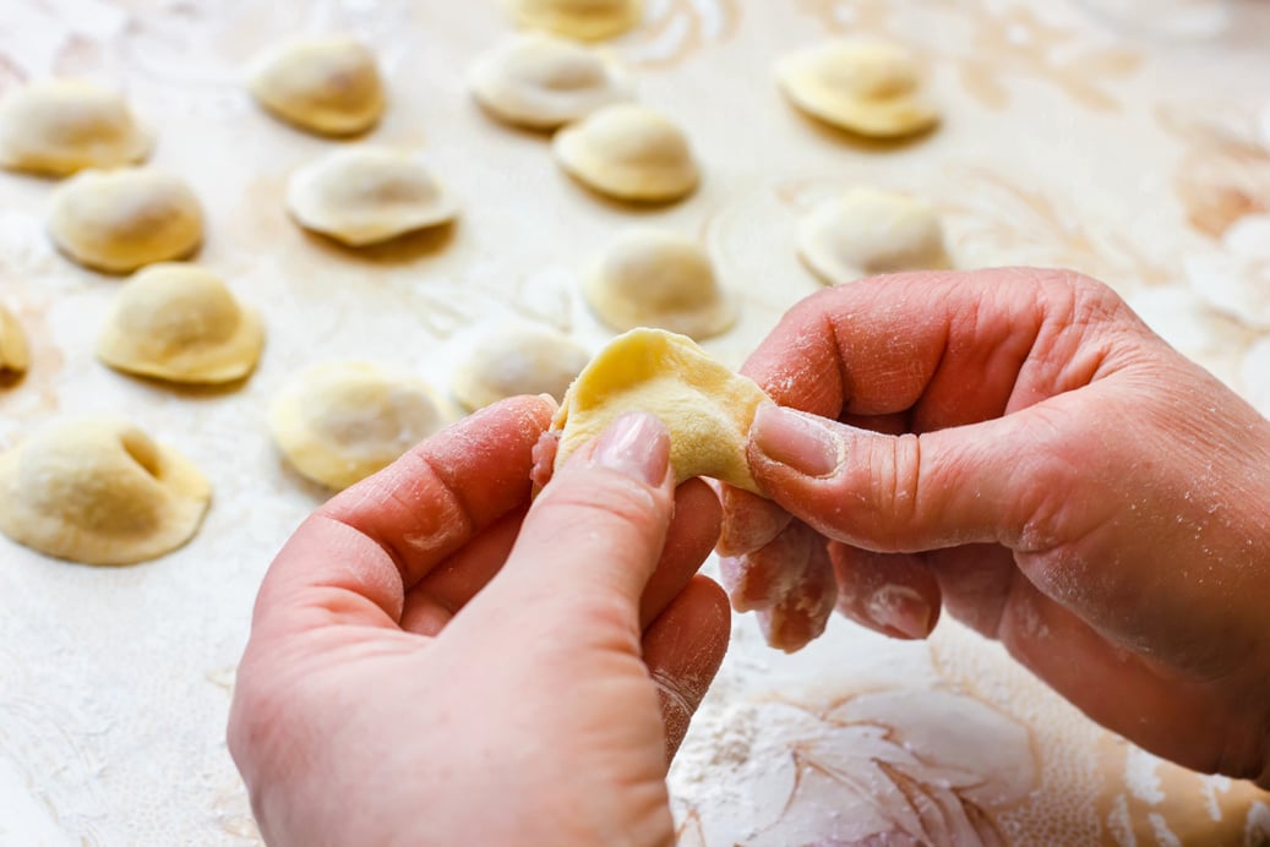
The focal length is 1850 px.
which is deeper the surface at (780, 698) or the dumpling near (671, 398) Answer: Farther: the surface at (780, 698)
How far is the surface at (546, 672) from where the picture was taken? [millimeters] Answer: The surface at (546, 672) sits about 269 millimeters away.
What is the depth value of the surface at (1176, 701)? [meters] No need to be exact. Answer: 0.36 meters.
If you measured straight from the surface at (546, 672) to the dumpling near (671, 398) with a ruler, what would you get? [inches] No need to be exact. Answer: Approximately 3 inches.
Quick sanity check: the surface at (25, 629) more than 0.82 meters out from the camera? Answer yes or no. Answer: no
